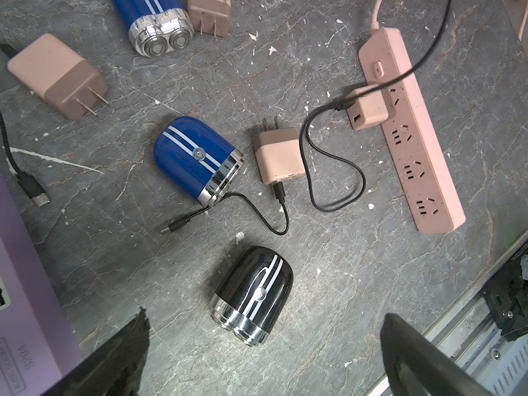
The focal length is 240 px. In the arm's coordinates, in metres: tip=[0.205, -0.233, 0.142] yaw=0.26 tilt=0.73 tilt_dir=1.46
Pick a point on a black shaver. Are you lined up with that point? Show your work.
Black shaver: pixel (250, 296)
Going straight down, the gripper lands at: (226, 291)
Gap right in the picture: about 0.019 m
Gap up in the picture: about -0.003 m
Picture right, in the arm's axes = (cos(yaw), sin(yaw)) = (cos(0.26), sin(0.26)) = (0.966, 0.257)
Picture up, in the arm's axes = (-sin(yaw), cos(yaw)) = (-0.257, 0.966)
Move = gap right * picture right + gap up * picture up = 0.019 * (0.966, 0.257) + (-0.003) * (-0.257, 0.966) = (0.019, 0.002) m
New position = tip + move = (0.205, -0.233) + (0.019, 0.002) = (0.224, -0.231) m
Distance to move = sqrt(0.019^2 + 0.002^2) = 0.019 m
Lined up (within 0.02 m)? 0.019 < 0.02, so yes
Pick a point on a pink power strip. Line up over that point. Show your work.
Pink power strip: pixel (409, 132)
Going straight down, the gripper lands at: (226, 291)
Gap right in the picture: about 0.204 m
Gap up in the picture: about 0.153 m
Picture right, in the arm's axes = (cos(yaw), sin(yaw)) = (cos(0.26), sin(0.26)) = (0.966, 0.257)
Picture up, in the arm's axes = (-sin(yaw), cos(yaw)) = (-0.257, 0.966)
Move = gap right * picture right + gap up * picture up = 0.204 * (0.966, 0.257) + 0.153 * (-0.257, 0.966) = (0.158, 0.200) m
New position = tip + move = (0.205, -0.233) + (0.158, 0.200) = (0.363, -0.033) m
Distance to move = sqrt(0.158^2 + 0.200^2) = 0.255 m
Lined up before moving (within 0.02 m)? 0.255 >= 0.02, so no
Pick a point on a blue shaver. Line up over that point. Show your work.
Blue shaver: pixel (198, 160)
Going straight down, the gripper lands at: (226, 291)
Gap right in the picture: about -0.026 m
Gap up in the picture: about 0.098 m
Picture right, in the arm's axes = (cos(yaw), sin(yaw)) = (cos(0.26), sin(0.26)) = (0.966, 0.257)
Picture up, in the arm's axes = (-sin(yaw), cos(yaw)) = (-0.257, 0.966)
Move = gap right * picture right + gap up * picture up = -0.026 * (0.966, 0.257) + 0.098 * (-0.257, 0.966) = (-0.050, 0.088) m
New position = tip + move = (0.205, -0.233) + (-0.050, 0.088) = (0.155, -0.145) m
Distance to move = sqrt((-0.050)^2 + 0.088^2) = 0.101 m
Lined up before moving (within 0.02 m)? 0.101 >= 0.02, so no
